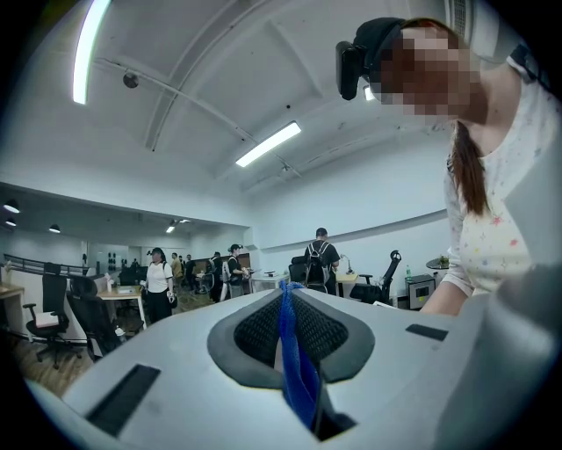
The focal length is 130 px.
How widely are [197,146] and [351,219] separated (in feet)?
11.019

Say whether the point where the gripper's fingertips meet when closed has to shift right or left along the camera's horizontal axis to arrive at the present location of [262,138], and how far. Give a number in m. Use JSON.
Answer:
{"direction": "left", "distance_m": 0.369}

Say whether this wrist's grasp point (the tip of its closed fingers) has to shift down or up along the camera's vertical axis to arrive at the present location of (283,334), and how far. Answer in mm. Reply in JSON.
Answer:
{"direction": "down", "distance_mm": 36}

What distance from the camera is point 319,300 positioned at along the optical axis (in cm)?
8.4

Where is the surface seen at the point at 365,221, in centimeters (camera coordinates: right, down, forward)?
(152.2, -7.9, 224.6)

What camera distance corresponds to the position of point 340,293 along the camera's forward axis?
6.635 ft

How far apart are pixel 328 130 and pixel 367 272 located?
107.59 inches

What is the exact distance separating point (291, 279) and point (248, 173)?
2.715m

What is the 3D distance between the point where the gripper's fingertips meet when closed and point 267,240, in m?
3.405

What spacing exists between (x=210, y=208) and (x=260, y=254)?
1748mm

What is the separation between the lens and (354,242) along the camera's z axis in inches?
94.11

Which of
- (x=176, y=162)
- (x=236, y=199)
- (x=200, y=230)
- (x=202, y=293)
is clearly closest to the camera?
(x=176, y=162)

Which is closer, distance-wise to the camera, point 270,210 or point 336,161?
point 336,161

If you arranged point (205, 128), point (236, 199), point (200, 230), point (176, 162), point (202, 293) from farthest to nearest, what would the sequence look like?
point (200, 230) → point (202, 293) → point (236, 199) → point (176, 162) → point (205, 128)

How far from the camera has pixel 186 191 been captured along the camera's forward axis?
2303mm

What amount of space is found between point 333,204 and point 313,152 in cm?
114.8

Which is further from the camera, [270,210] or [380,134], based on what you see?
[270,210]

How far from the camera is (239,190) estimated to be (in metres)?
3.503

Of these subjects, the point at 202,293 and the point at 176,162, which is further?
the point at 202,293

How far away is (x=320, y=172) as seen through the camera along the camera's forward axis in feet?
9.104

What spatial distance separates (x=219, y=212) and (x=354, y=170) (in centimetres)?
304.8

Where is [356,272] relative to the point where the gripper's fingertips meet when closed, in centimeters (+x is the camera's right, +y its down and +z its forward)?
(129.3, 80.6, 204.2)

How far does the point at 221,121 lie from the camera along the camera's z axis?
1.775 metres

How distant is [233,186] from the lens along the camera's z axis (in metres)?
3.352

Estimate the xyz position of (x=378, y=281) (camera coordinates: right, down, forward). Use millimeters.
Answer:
(1405, 835, 1635)

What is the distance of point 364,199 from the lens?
226.8 cm

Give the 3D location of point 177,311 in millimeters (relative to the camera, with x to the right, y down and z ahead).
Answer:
(-2543, 2075, 2351)
